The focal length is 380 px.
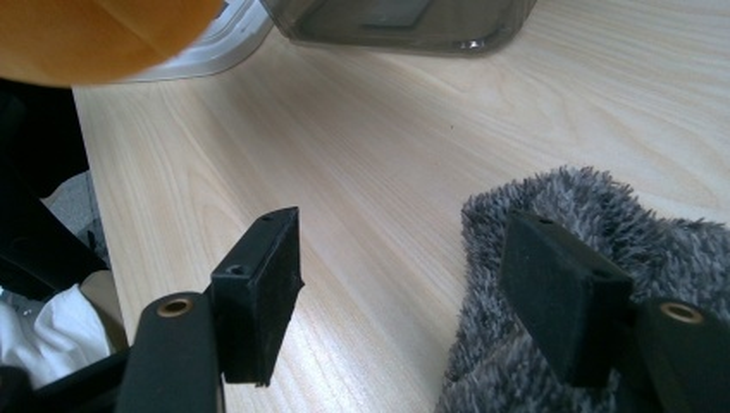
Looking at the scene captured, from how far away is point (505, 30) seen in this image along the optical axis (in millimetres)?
235

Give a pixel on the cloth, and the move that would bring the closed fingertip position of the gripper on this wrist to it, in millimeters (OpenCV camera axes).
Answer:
(605, 214), offset (70, -4, 9)

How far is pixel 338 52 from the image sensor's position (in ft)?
0.931

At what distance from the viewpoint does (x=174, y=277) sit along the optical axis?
0.683ft

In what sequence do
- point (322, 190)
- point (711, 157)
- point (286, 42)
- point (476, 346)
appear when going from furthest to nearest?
1. point (286, 42)
2. point (322, 190)
3. point (711, 157)
4. point (476, 346)

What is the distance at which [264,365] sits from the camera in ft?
0.231

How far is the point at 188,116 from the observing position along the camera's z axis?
301mm

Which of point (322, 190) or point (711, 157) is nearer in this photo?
point (711, 157)

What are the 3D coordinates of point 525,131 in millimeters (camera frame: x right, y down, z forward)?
(82, -38, 189)

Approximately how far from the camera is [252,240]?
3.23 inches

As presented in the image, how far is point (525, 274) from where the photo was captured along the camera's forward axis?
0.275ft

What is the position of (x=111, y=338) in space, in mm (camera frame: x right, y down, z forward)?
(-202, 105, 295)

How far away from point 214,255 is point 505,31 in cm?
22.2

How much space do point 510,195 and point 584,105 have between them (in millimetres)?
98

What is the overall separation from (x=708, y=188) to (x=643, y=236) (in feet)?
0.208

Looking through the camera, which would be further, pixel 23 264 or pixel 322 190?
pixel 23 264

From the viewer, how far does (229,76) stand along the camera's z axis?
12.47 inches

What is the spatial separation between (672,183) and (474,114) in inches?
3.73
